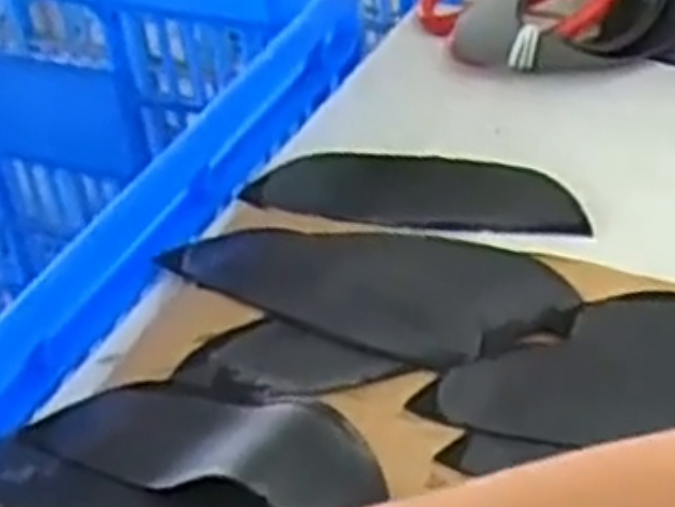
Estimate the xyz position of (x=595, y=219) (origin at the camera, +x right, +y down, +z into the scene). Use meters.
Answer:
(0.104, -0.013, 0.500)

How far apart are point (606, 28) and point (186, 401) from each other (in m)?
0.29

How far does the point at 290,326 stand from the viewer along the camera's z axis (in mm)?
462

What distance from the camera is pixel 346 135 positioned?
576mm

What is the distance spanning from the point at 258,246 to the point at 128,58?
0.28m

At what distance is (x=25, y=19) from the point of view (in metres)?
0.97

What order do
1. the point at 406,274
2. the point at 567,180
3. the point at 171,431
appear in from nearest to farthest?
the point at 171,431 → the point at 406,274 → the point at 567,180

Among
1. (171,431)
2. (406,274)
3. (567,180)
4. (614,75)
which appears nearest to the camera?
(171,431)

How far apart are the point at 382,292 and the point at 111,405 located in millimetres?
105

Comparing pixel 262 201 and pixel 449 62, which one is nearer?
pixel 262 201

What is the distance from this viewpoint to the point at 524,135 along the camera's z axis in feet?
1.83

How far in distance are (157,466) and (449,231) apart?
0.513 feet

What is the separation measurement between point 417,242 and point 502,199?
5.2 centimetres

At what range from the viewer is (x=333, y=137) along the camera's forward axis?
1.890ft

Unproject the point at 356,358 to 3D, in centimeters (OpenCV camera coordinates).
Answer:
(0.7, 3.7, 44.3)

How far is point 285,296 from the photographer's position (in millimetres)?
471

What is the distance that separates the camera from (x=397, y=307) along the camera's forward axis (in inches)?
18.05

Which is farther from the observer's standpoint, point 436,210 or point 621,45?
point 621,45

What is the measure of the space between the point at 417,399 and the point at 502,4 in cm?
24.4

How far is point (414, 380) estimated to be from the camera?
0.43m

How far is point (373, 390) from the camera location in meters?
0.43

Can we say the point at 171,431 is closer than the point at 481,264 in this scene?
Yes

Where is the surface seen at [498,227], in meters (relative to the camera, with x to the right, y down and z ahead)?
(0.065, -0.011, 0.504)
